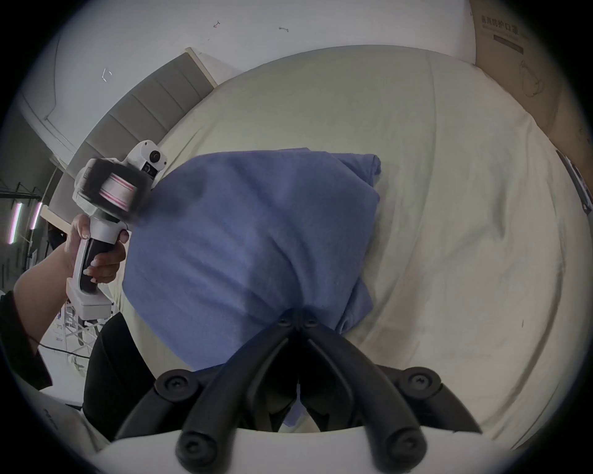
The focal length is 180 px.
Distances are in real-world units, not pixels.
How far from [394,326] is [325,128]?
207mm

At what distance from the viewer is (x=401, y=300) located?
0.094m

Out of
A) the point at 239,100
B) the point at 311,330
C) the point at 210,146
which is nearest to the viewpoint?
the point at 311,330

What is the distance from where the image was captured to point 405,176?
124mm

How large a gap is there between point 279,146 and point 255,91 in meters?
0.329

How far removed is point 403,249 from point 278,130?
0.211 meters

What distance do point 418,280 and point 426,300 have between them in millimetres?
14

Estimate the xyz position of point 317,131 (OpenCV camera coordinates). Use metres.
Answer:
(0.025, -0.124, 0.183)

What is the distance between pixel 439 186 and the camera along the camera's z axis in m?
0.110

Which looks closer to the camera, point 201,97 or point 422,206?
point 422,206

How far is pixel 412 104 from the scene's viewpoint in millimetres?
157

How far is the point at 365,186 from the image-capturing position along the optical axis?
0.116m

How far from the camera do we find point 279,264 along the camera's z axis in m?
0.107

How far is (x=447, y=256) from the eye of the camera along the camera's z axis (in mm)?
91

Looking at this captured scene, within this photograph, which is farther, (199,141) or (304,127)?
(199,141)

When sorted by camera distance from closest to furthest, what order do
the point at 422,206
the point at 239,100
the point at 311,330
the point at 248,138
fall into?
the point at 311,330 < the point at 422,206 < the point at 248,138 < the point at 239,100

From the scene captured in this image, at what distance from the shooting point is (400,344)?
0.274ft

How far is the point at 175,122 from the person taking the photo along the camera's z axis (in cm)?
67.0

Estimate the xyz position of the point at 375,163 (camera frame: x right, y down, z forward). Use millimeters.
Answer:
(66, -61, 128)

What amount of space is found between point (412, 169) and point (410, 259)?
82mm

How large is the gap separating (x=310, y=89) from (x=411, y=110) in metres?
0.192

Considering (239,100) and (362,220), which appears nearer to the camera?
(362,220)

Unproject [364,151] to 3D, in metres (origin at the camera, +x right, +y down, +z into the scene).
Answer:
(0.066, -0.083, 0.148)
